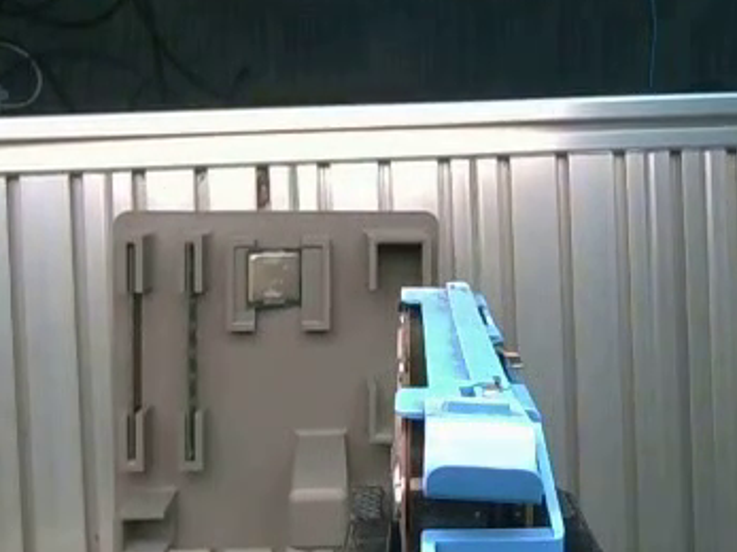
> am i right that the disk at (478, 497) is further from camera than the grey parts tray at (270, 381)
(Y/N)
N.
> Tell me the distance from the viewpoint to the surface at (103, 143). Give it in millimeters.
About 548 mm.
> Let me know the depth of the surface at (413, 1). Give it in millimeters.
About 1367 mm.
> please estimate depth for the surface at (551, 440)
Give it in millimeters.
About 571 mm.
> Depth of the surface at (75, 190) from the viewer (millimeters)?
About 551 mm.
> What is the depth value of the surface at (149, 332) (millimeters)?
About 550 mm.
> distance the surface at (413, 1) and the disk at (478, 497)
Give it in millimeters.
About 1342 mm.
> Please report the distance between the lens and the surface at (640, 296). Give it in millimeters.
About 564 mm.
